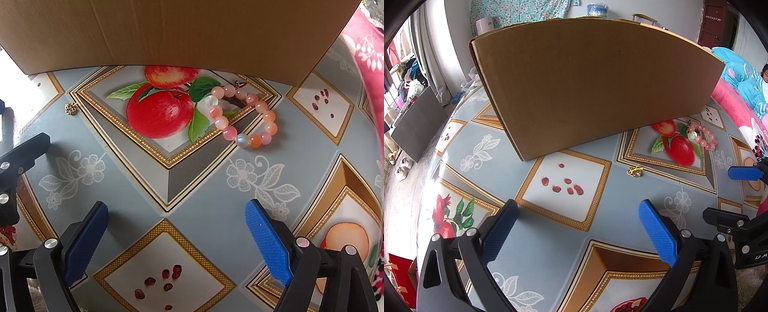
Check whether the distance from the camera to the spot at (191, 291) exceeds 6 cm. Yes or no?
yes
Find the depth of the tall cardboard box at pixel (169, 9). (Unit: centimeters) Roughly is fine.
9 cm
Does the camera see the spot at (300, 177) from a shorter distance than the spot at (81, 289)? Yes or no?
no
